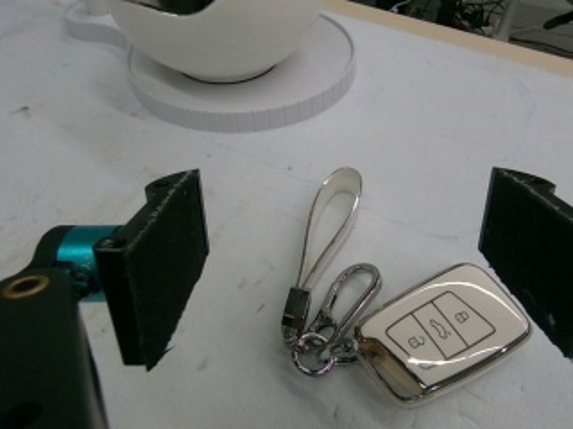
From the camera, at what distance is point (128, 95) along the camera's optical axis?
0.276 m

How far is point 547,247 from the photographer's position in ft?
0.272

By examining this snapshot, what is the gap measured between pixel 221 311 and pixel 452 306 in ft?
0.319

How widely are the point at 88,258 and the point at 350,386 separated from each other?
110 millimetres

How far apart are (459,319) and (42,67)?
0.335 meters

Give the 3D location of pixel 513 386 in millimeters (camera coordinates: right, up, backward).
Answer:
(89, -68, -146)

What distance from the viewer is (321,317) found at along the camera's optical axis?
0.164m

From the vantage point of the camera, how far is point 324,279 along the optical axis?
7.12 inches

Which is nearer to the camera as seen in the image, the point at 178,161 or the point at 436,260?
the point at 436,260

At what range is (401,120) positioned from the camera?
0.256m

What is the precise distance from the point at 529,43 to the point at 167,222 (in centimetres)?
197.1

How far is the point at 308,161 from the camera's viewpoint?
23.2cm

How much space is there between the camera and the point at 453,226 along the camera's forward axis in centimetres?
19.8

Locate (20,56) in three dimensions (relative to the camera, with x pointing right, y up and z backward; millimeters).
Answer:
(-207, 124, -317)

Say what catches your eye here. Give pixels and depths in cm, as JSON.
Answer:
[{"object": "white loop strap", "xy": [326, 215], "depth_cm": 20.6}]

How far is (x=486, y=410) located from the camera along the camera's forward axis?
141 millimetres

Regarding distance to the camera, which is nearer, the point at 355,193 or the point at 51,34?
the point at 355,193

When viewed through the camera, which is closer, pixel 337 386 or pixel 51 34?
pixel 337 386
